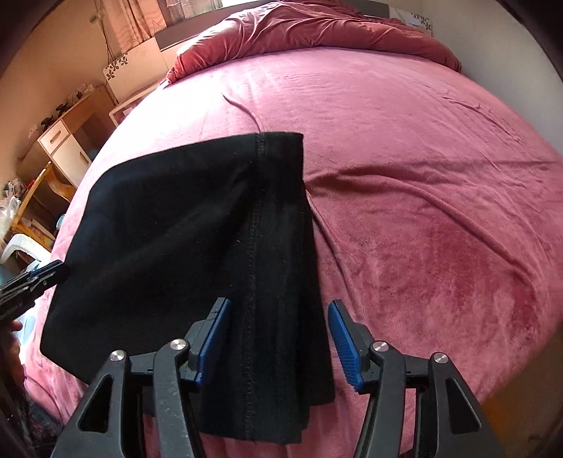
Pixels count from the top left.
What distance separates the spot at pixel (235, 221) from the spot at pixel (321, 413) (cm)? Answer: 14.5 cm.
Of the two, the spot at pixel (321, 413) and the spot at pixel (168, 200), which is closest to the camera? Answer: The spot at pixel (321, 413).
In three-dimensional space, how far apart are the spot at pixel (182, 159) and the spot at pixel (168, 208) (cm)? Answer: 4.2 cm.
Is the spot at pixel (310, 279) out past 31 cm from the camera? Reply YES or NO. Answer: NO.
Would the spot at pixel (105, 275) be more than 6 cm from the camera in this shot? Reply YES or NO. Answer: YES.
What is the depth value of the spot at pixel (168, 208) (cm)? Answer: 15.0 cm.
